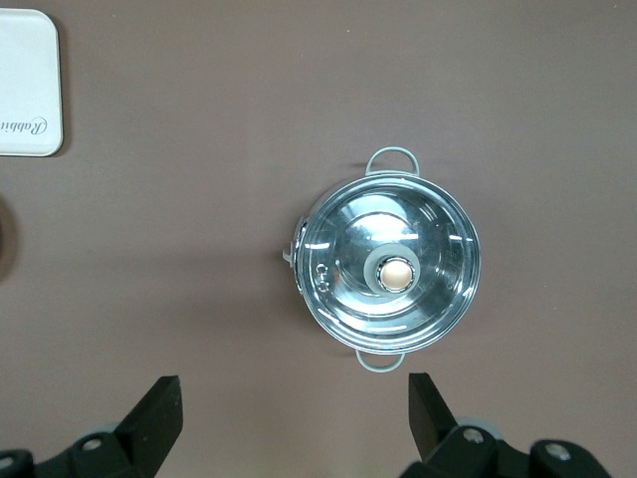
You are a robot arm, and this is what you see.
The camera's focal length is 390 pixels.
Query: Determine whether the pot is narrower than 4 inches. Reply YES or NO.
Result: NO
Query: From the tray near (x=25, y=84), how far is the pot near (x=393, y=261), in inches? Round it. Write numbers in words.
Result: Twenty-five inches
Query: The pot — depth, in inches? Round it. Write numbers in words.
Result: Eighteen inches
